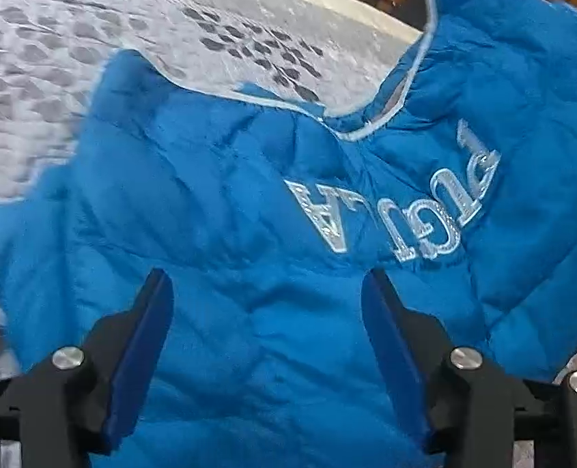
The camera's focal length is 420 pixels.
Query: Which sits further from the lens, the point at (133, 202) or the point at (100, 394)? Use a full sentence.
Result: Checking the point at (100, 394) against the point at (133, 202), the farther from the camera turns out to be the point at (133, 202).
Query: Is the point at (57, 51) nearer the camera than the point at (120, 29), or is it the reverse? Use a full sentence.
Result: Comparing the point at (57, 51) and the point at (120, 29), the smaller distance from the camera belongs to the point at (57, 51).
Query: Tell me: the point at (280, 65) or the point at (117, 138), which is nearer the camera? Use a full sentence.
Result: Of the two, the point at (280, 65) and the point at (117, 138), the one nearest the camera is the point at (117, 138).
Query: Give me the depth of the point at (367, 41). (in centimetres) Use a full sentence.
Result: The point at (367, 41) appears at a camera distance of 64.7 cm.
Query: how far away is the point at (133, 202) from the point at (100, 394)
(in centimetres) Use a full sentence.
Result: The direct distance between the point at (100, 394) and the point at (133, 202) works out to 14.3 cm.
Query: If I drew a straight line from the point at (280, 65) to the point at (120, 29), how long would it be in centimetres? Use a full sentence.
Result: In the real scene, the point at (280, 65) and the point at (120, 29) are separated by 18.3 cm, point to point.
